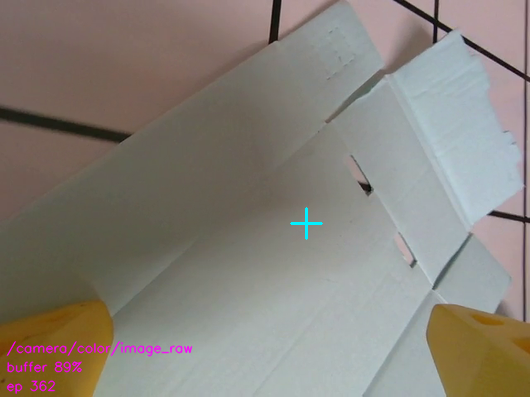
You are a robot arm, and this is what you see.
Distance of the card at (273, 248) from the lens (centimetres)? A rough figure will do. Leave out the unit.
12
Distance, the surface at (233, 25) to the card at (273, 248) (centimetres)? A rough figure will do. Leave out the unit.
8
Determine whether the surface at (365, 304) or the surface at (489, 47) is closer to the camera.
surface at (365, 304)
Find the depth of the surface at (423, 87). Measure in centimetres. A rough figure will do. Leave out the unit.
17
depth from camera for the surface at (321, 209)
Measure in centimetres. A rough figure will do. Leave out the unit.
14
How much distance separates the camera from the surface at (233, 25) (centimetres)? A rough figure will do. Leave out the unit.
12
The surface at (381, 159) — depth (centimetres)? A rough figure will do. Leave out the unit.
15
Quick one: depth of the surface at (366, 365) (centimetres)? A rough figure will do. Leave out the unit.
14
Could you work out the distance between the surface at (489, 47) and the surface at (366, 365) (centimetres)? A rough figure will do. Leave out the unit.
21
